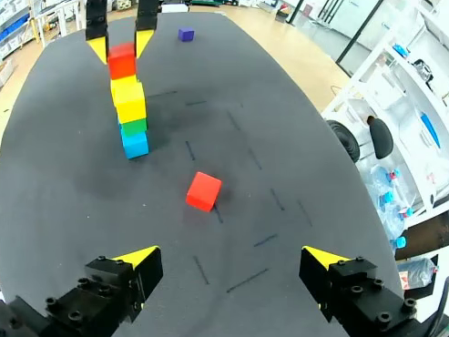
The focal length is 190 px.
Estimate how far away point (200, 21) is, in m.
0.45
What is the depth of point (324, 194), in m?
0.29
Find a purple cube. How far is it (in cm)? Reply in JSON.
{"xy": [187, 35], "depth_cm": 35.9}
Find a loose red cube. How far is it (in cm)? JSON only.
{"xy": [204, 192], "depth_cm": 20.3}
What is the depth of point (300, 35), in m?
2.58
